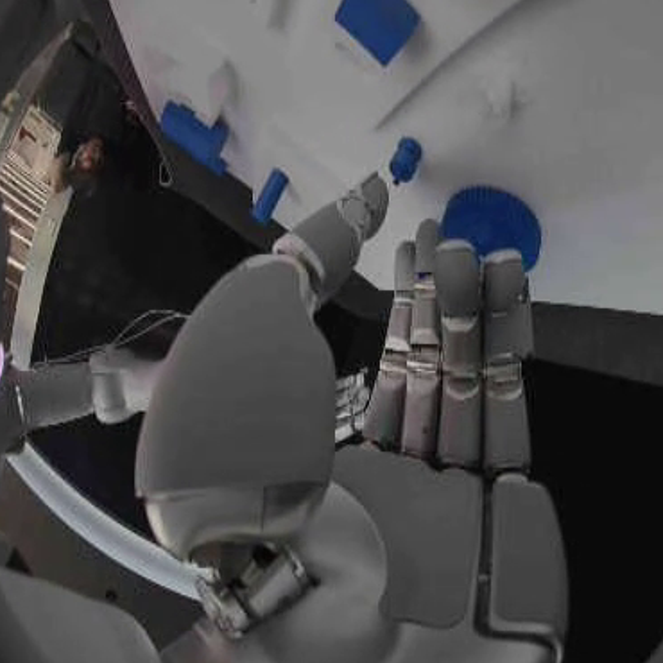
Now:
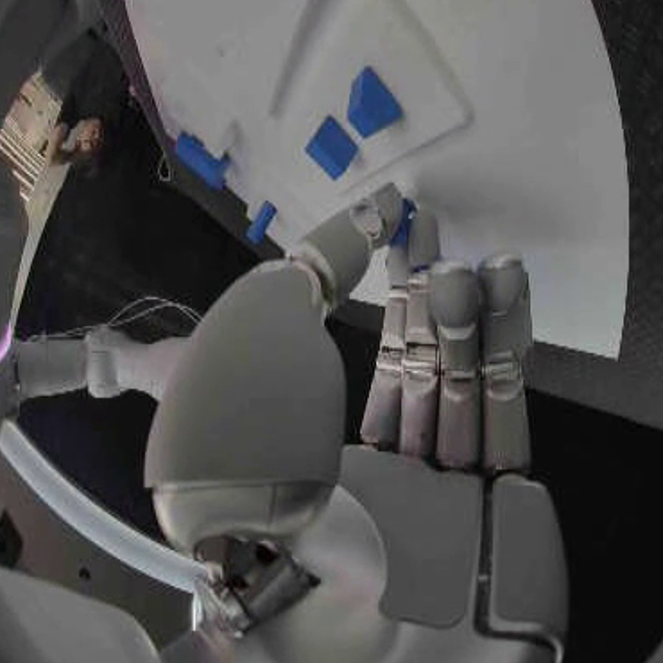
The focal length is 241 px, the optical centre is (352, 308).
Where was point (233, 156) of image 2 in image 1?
[230, 121]
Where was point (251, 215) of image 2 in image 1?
[257, 197]
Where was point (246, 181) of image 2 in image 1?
[248, 156]
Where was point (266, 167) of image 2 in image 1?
[271, 121]
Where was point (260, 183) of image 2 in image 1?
[266, 147]
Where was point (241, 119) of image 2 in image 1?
[234, 57]
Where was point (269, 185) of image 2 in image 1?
[277, 146]
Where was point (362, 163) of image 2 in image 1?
[422, 58]
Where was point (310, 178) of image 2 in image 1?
[333, 115]
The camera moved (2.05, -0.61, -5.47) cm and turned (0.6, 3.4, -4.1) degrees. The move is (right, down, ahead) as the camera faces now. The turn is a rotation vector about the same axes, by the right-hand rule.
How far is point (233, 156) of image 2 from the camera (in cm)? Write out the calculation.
Match in image 1: (230, 121)
Lens distortion: too large to triangulate
Estimated depth ≈ 22.0 cm
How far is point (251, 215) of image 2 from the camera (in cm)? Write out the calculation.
Match in image 1: (257, 197)
Lens distortion: too large to triangulate
Estimated depth ≈ 32.7 cm
